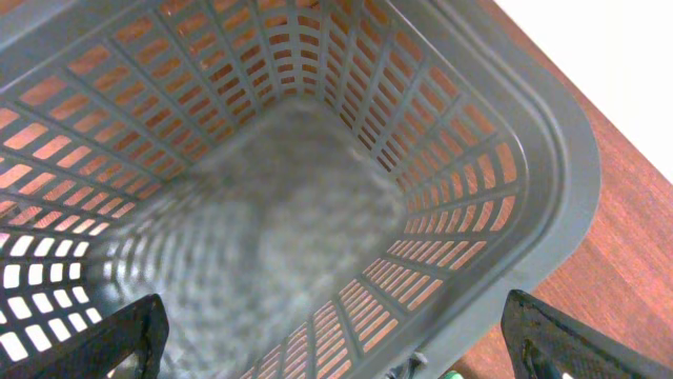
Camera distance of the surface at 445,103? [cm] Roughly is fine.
approx. 24 cm
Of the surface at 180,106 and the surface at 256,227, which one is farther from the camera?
the surface at 256,227
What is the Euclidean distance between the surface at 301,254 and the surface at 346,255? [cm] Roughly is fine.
approx. 5 cm
